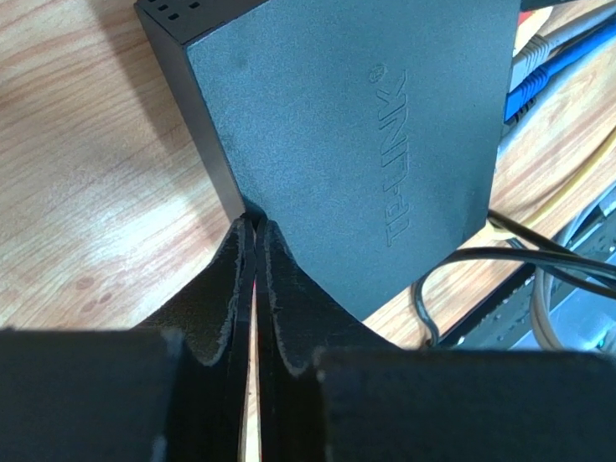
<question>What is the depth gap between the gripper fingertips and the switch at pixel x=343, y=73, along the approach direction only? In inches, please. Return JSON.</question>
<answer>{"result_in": 0.8}</answer>
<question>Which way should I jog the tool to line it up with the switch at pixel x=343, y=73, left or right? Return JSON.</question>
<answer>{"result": "right"}</answer>
